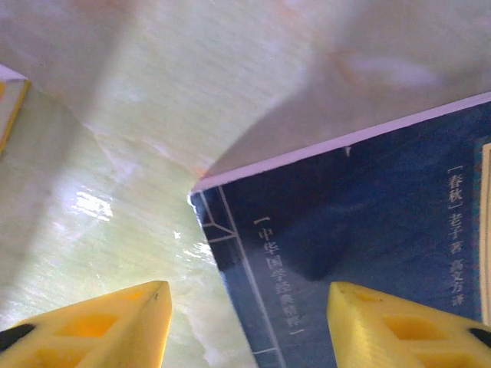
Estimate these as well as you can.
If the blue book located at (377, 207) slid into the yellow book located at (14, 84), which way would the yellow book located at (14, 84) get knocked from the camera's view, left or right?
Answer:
left
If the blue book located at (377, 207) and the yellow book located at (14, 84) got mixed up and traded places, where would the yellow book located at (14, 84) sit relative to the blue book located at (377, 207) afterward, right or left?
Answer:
right
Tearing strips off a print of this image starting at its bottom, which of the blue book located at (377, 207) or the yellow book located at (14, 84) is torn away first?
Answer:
the blue book
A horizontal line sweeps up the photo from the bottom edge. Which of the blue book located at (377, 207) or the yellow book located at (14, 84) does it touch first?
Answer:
the blue book
